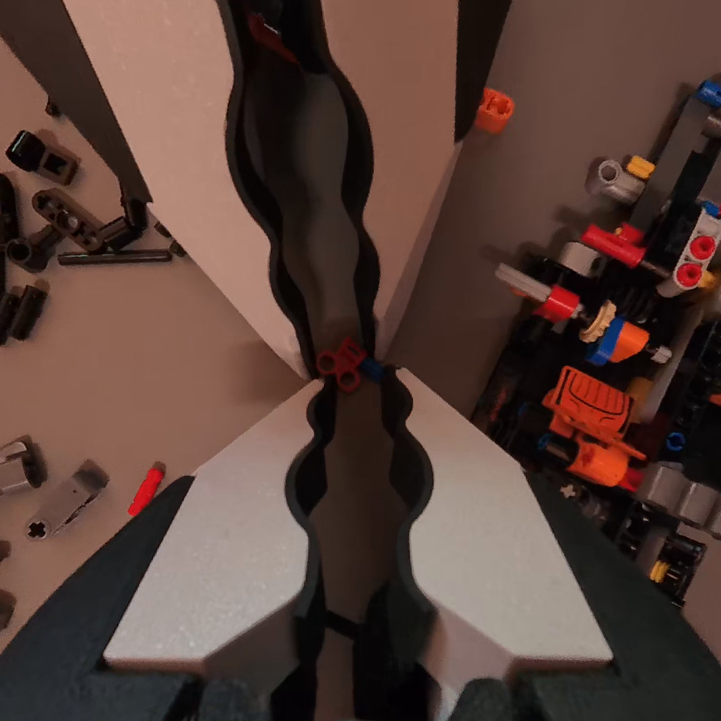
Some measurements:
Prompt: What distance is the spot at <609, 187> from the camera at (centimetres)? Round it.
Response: 16 centimetres

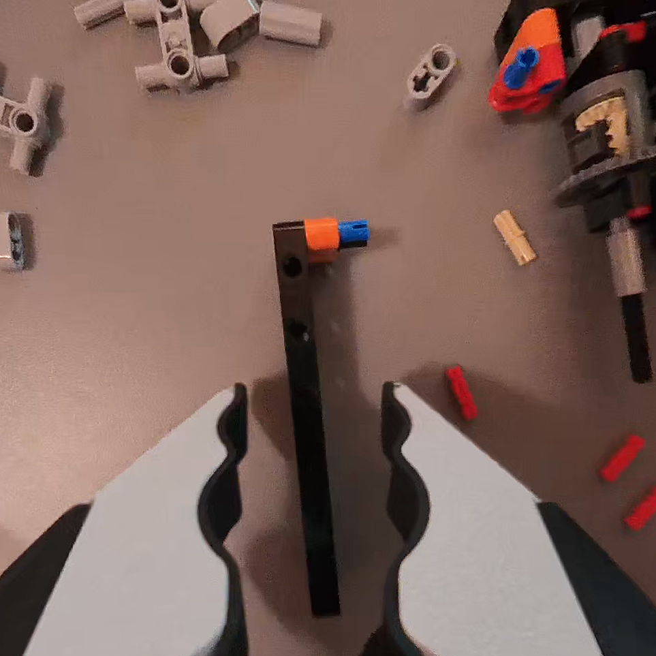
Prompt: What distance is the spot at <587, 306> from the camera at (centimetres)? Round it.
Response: 17 centimetres

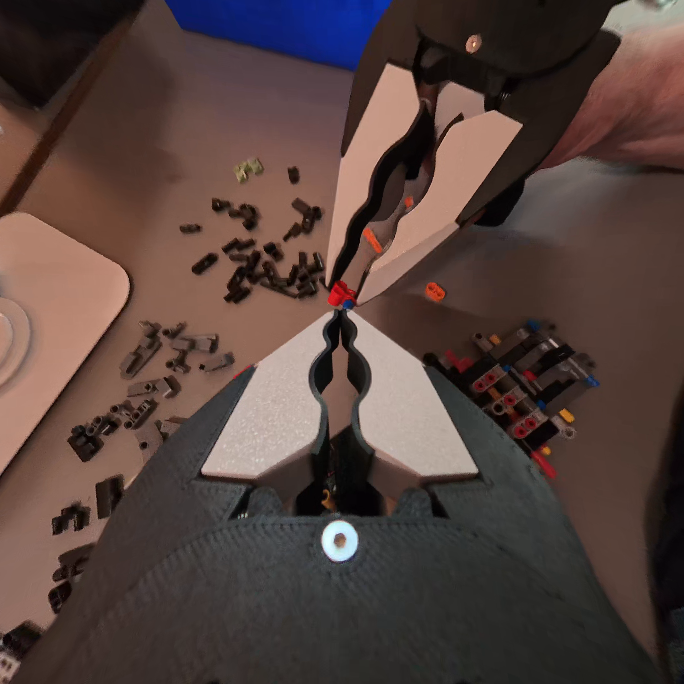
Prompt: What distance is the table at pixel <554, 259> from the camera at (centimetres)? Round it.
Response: 22 centimetres

